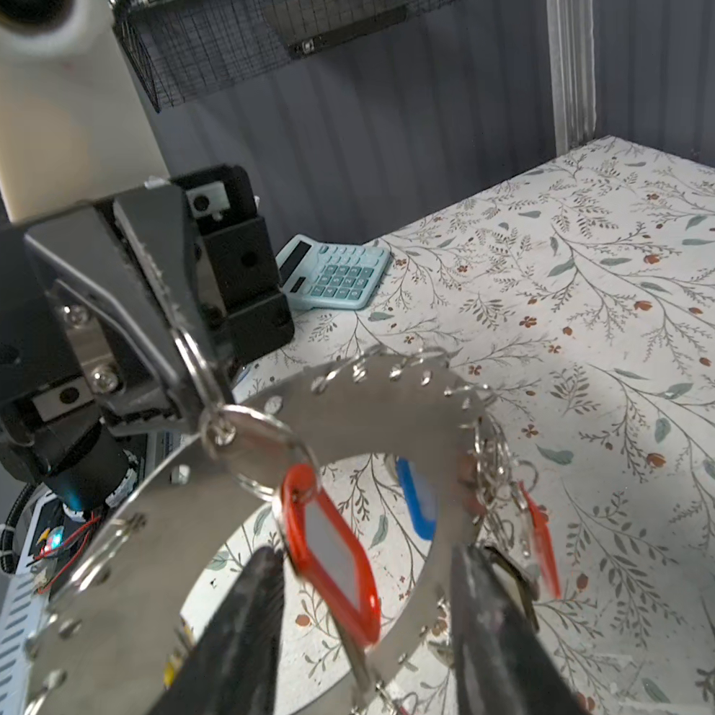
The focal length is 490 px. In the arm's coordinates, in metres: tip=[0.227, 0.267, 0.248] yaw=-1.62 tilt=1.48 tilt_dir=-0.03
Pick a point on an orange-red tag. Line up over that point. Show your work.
Orange-red tag: pixel (303, 507)
Going straight down, the gripper lands at: (370, 589)
Error right in the image: about -0.009 m
Error up in the image: about 0.008 m
Image right, in the arm's axes = (cos(yaw), sin(yaw)) = (cos(-1.62), sin(-1.62)) = (-0.049, -0.999)
Image up, in the arm's axes = (-sin(yaw), cos(yaw)) = (0.999, -0.049)
Move = error right * image right + error up * image up = -0.009 * (-0.049, -0.999) + 0.008 * (0.999, -0.049) = (0.008, 0.009) m
Target = tip + move = (0.227, 0.267) + (0.008, 0.009) = (0.235, 0.276) m
Distance to move = sqrt(0.008^2 + 0.009^2) = 0.012 m
Lined up to begin with (within 0.02 m)? 0.012 < 0.02, so yes
